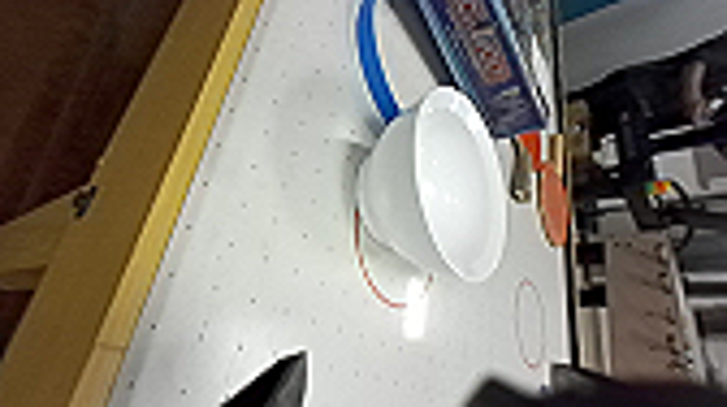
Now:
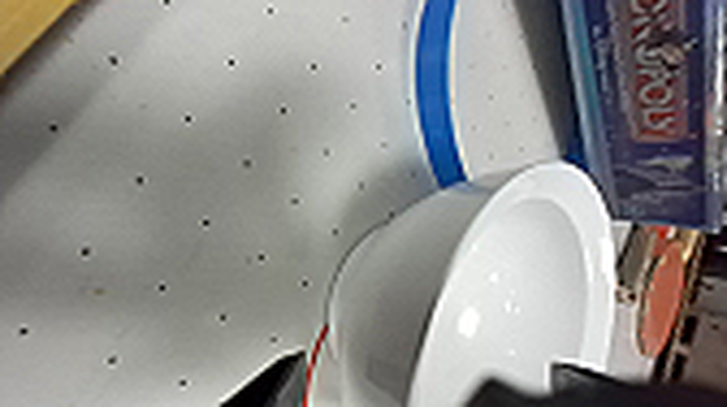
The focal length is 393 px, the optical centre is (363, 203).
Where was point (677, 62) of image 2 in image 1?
[492, 36]
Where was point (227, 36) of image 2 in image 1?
[278, 62]
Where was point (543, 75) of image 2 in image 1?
[427, 61]
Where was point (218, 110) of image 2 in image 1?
[284, 98]
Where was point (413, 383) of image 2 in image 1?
[416, 176]
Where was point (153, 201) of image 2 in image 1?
[271, 143]
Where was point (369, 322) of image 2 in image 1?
[387, 172]
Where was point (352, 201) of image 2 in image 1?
[351, 141]
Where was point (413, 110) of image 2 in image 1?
[365, 89]
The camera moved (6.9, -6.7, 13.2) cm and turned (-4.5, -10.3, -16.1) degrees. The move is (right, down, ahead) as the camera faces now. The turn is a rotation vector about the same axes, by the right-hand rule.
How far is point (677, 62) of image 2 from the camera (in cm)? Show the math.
In image 1: (492, 36)
Lens distortion: small
Corrected for the turn = (492, 36) rotated by (4.5, 10.3, 16.1) degrees = (635, 40)
Shift in x = 635 - 677 = -42 px
Pixels from centre = 635 - 363 = 272 px
Depth = (focal length * move right - pixels from centre * move ahead) / shift = (393 * 6.9 - 272 * 13.2) / (-42) = (2711.7 - 3590.4) / (-42) = -878.7 / (-42) = 20.9 cm
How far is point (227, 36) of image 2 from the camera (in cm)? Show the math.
In image 1: (278, 62)
Lens distortion: small
Corrected for the turn = (278, 62) rotated by (4.5, 10.3, 16.1) degrees = (395, 20)
Shift in x = 395 - 227 = 168 px
Pixels from centre = 395 - 363 = 32 px
Depth = (focal length * move right - pixels from centre * move ahead) / shift = (393 * 6.9 - 32 * 13.2) / 168 = (2711.7 - 422.4) / 168 = 2289.3 / 168 = 13.6 cm
